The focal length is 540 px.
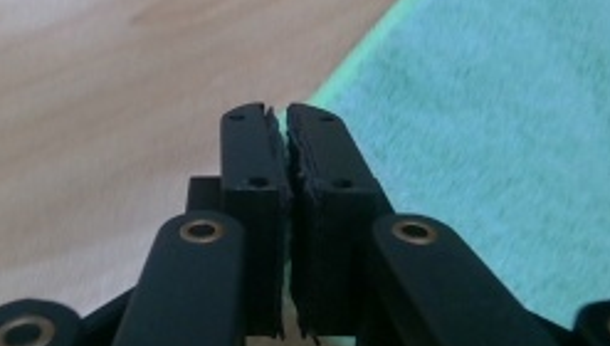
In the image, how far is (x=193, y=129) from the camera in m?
0.166

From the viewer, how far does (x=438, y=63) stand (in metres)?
0.203

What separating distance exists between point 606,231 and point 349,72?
0.097 m

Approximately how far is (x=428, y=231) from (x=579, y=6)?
199 mm

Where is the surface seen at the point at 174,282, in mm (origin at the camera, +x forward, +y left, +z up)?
(68, 17, -14)

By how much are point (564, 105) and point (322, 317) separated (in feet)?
0.510

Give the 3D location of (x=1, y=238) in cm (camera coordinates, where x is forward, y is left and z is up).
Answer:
(13.6, 8.2, -1.8)

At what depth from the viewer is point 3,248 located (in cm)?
13.5

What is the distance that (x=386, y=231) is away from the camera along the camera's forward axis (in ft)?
0.266

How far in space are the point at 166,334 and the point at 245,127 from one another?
6.3cm

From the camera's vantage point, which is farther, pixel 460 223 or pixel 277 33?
pixel 277 33

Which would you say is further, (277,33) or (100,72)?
(277,33)

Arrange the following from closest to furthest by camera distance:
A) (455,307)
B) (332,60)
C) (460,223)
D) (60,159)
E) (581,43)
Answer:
(455,307) < (60,159) < (460,223) < (332,60) < (581,43)

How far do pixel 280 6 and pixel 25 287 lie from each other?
131 millimetres

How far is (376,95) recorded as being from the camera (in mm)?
189

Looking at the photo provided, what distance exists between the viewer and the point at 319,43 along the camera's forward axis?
0.195 m

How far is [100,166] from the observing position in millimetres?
153

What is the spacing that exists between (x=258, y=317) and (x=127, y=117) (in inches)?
3.81

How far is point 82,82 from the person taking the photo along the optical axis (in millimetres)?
165

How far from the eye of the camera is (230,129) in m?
0.114

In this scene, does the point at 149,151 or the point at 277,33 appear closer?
the point at 149,151

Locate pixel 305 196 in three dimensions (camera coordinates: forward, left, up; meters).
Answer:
(0.092, 0.000, -0.004)

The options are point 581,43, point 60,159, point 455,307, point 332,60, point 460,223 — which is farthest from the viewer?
point 581,43
